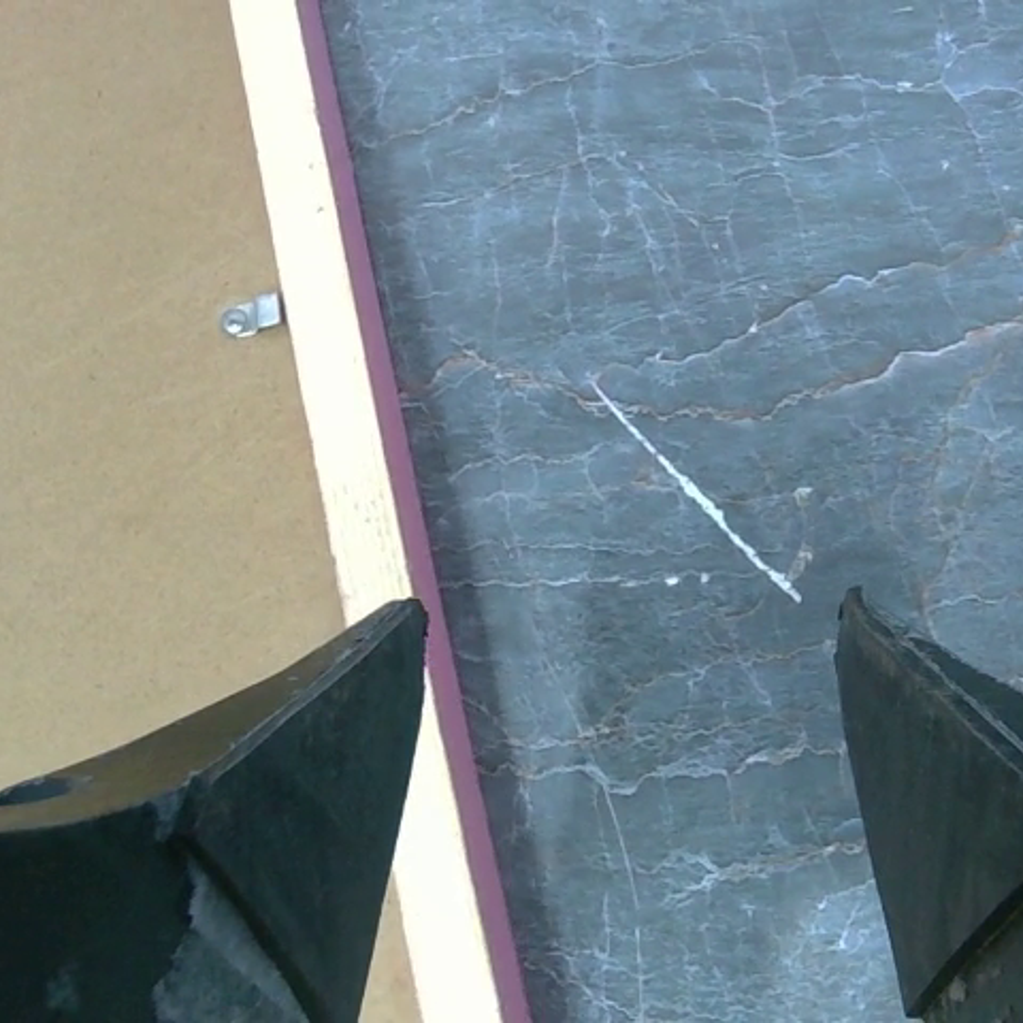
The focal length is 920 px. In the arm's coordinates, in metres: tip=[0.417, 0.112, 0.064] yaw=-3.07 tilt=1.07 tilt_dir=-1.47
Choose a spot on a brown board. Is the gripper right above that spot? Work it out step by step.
Brown board: at (37, 565)
Where the gripper would land: (645, 635)
Gap right in the picture ≈ -0.139 m
Gap up in the picture ≈ 0.016 m
Picture right, in the arm's axes = (cos(yaw), sin(yaw)) = (cos(-3.07), sin(-3.07)) = (-0.997, -0.072)
Picture up, in the arm's axes = (-sin(yaw), cos(yaw)) = (0.072, -0.997)
Move = gap right × picture right + gap up × picture up = -0.139 × (-0.997, -0.072) + 0.016 × (0.072, -0.997) = (0.140, -0.006) m
New position = tip + move = (0.417, 0.112) + (0.140, -0.006) = (0.557, 0.106) m
Length of the move = √(0.140² + (-0.006)²) = 0.140 m
Lined up (within 0.02 m)? 0.140 ≥ 0.02, so no
